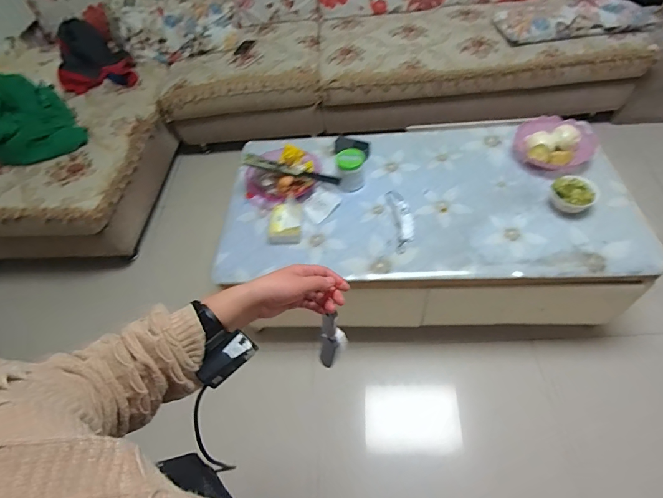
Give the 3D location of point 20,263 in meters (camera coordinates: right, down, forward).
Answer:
(-1.297, 0.060, 1.611)

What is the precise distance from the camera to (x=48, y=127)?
1460 mm

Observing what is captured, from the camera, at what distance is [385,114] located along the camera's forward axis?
1864mm

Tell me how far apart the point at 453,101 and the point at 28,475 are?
198.2 centimetres

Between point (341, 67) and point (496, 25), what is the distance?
741 mm

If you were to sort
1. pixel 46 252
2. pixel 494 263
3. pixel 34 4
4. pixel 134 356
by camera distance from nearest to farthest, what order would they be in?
pixel 134 356, pixel 494 263, pixel 46 252, pixel 34 4

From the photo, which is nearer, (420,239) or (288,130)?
(420,239)

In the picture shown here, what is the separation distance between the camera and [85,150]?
1468 mm

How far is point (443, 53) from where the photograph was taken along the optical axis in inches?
66.39

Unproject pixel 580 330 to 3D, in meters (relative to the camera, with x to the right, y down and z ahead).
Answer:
(0.876, 0.285, 1.330)

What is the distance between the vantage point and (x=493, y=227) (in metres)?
1.155

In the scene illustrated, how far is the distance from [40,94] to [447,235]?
5.344 ft

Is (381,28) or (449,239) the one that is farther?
(381,28)

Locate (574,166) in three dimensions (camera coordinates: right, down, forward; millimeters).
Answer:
(781, -266, 1218)

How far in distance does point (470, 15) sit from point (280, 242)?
159.2 cm

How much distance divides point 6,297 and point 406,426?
1960 millimetres

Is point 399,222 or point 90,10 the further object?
point 90,10

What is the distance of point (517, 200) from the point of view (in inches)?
47.48

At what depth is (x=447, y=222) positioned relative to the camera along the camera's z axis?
3.879 ft

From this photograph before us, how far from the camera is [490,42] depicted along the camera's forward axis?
173.7cm

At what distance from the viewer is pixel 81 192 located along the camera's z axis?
137.9 centimetres

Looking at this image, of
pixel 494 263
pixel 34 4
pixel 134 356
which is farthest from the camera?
pixel 34 4

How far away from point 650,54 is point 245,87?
5.706ft
